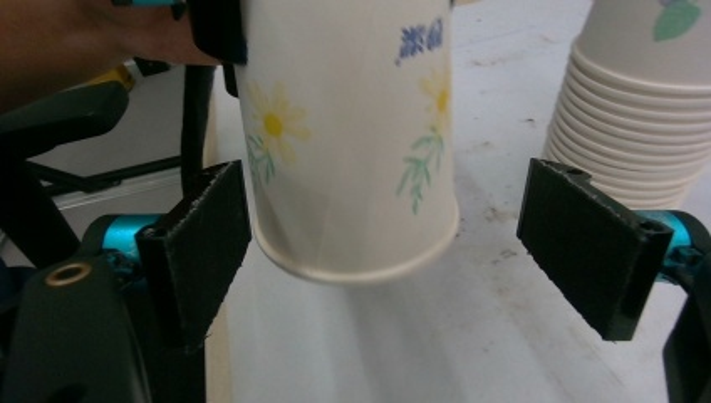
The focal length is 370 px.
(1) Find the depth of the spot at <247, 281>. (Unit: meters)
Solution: about 0.219 meters
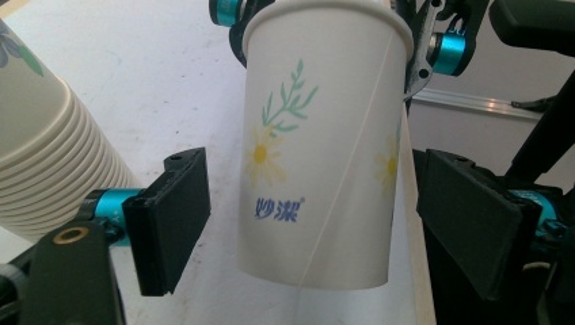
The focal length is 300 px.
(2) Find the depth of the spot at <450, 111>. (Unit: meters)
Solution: about 1.080 meters
